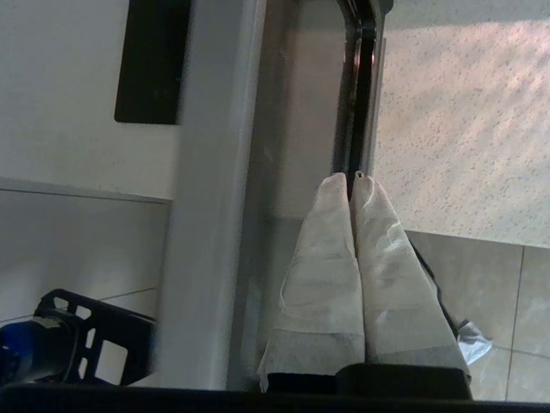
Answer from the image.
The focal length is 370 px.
Checking: how far is the surface at 463,217 from my camera right now?
1: 0.352 metres 2: 2.728 metres 3: 0.696 metres 4: 1.378 metres
Answer: 1
Checking: how far is the surface at 458,18 from my camera right now?
1: 0.209 metres 2: 1.061 metres 3: 0.617 metres 4: 0.359 metres
Answer: 4
Checking: how far is the surface at 181,63 from my camera right now?
1: 0.115 metres 2: 1.031 metres 3: 0.496 metres 4: 0.239 metres
Answer: 3
Checking: how far is the surface at 85,131 from my camera right now?
1: 2.066 metres 2: 0.295 metres 3: 0.564 metres 4: 1.079 metres
Answer: 3
